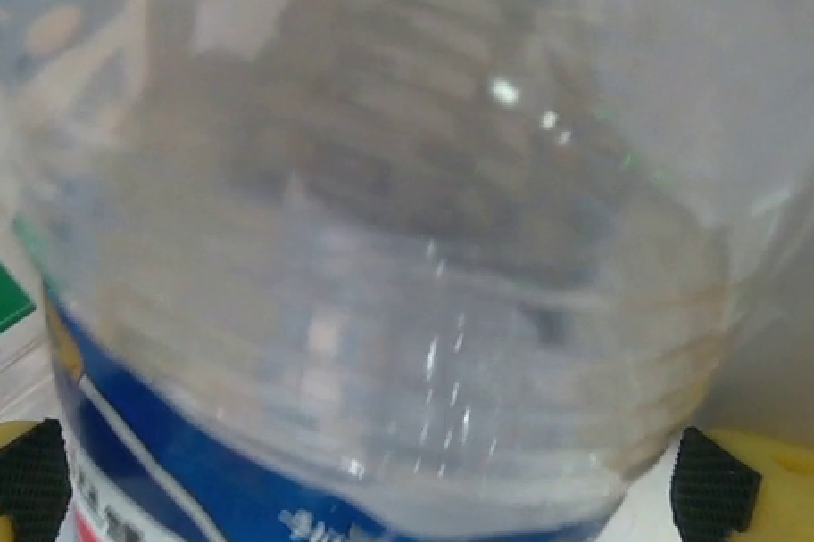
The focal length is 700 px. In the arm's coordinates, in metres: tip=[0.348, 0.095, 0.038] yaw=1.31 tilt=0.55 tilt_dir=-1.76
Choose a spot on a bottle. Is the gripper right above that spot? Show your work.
Bottle: pixel (411, 113)
Where the gripper would land: (372, 460)
Offset right in the image ~ -0.008 m, after correcting for the viewing angle (in raw pixels, the point is right of the landing spot)
Offset up in the image ~ 0.040 m
Image right, in the arm's axes = (cos(yaw), sin(yaw)) = (cos(1.31), sin(1.31)) = (0.258, 0.966)
Image up, in the arm's axes = (-sin(yaw), cos(yaw)) = (-0.966, 0.258)
Move = offset right * image right + offset up * image up = -0.008 * (0.258, 0.966) + 0.040 * (-0.966, 0.258) = (-0.041, 0.003) m
Goal = tip + move = (0.348, 0.095) + (-0.041, 0.003) = (0.307, 0.098) m
Distance to move = sqrt((-0.041)**2 + 0.003**2) = 0.041 m
Lined up (within 0.02 m)? 0.041 >= 0.02, so no
